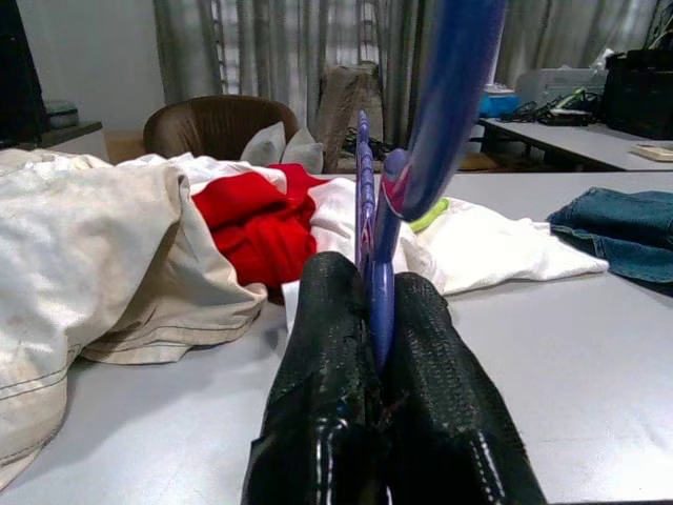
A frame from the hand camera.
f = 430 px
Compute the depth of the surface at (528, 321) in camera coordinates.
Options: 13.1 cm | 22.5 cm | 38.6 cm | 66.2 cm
38.6 cm
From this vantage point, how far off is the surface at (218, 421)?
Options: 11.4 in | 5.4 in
11.4 in
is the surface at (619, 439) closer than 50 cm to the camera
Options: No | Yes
Yes
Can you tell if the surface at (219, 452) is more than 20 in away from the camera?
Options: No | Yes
No
